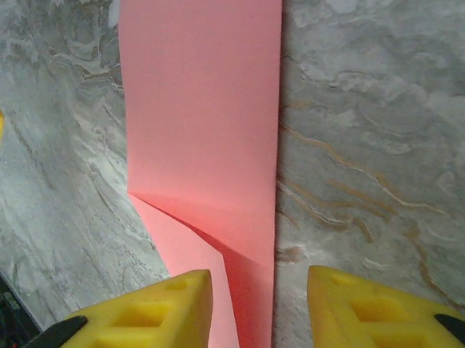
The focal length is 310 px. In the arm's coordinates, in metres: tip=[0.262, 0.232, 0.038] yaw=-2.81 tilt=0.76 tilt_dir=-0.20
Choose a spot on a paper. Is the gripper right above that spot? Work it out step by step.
Paper: pixel (204, 116)
Spot straight below the gripper: (300, 259)
Error right in the picture: about -0.043 m
Error up in the picture: about 0.053 m
Picture right, in the arm's axes = (cos(yaw), sin(yaw)) = (cos(-2.81), sin(-2.81)) = (-0.946, -0.326)
Picture up, in the arm's axes = (-sin(yaw), cos(yaw)) = (0.326, -0.946)
Move = error right * picture right + error up * picture up = -0.043 * (-0.946, -0.326) + 0.053 * (0.326, -0.946) = (0.058, -0.036) m
New position = tip + move = (0.262, 0.232) + (0.058, -0.036) = (0.320, 0.196) m
Distance to move = sqrt(0.058^2 + (-0.036)^2) = 0.068 m
Lined up (within 0.02 m)? 0.068 >= 0.02, so no
